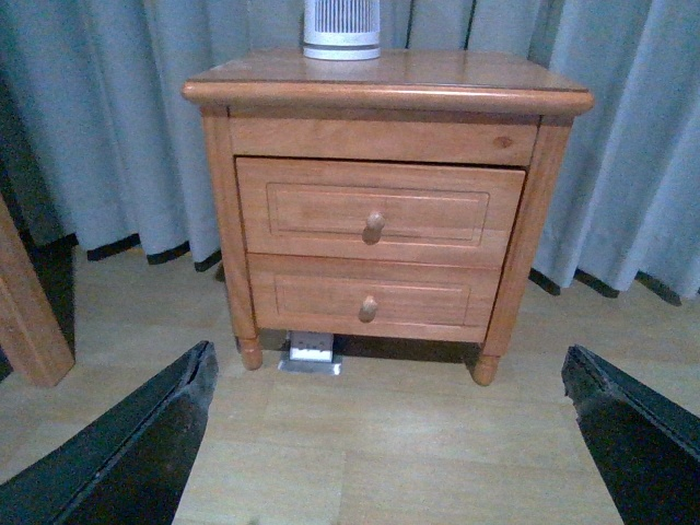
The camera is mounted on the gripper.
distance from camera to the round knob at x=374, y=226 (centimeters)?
The camera is 56.4 centimeters from the round knob at x=374, y=226.
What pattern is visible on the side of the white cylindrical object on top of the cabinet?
Vertical ribs or slats
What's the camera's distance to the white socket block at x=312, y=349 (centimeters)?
Approximately 78.9 centimeters.
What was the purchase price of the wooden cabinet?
The photo cannot show its price.
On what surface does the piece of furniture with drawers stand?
A light-coloured floor
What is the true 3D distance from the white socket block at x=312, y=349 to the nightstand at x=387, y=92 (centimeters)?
Somewhere around 47.9 centimeters.
